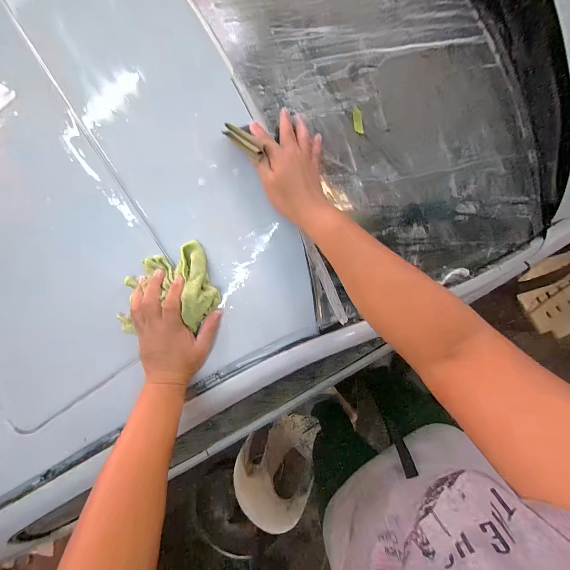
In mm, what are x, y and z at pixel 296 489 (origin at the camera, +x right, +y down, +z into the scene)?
(52, 942, 1178)

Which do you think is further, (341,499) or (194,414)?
(341,499)

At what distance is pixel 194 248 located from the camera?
1.258 ft

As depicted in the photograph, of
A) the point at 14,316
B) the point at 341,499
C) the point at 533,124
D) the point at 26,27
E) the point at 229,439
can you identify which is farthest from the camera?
the point at 14,316

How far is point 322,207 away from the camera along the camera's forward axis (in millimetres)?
363

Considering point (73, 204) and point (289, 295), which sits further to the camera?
point (73, 204)

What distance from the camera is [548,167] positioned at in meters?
0.68

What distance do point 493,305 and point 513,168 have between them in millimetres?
815

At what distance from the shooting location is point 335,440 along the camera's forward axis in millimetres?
1117

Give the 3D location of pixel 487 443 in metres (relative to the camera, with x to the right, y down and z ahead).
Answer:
(0.179, 0.140, 0.227)

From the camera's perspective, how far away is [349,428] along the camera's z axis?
1.10m

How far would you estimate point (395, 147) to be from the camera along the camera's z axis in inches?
18.98

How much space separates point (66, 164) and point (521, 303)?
2127 millimetres

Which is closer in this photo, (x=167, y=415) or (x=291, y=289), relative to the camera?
(x=167, y=415)

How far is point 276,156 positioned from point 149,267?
24.6cm

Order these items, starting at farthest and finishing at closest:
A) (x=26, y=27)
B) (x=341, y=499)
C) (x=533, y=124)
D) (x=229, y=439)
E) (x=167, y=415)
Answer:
(x=229, y=439) > (x=533, y=124) > (x=341, y=499) > (x=26, y=27) > (x=167, y=415)

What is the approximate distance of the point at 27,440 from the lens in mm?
797

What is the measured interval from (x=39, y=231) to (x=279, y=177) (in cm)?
125.4

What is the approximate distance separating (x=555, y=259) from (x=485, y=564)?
1.31 m

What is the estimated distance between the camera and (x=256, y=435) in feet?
3.92

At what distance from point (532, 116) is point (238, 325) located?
935 mm

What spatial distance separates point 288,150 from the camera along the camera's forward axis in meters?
0.36

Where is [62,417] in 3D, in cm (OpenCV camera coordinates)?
(-75.6, 45.2, 87.2)
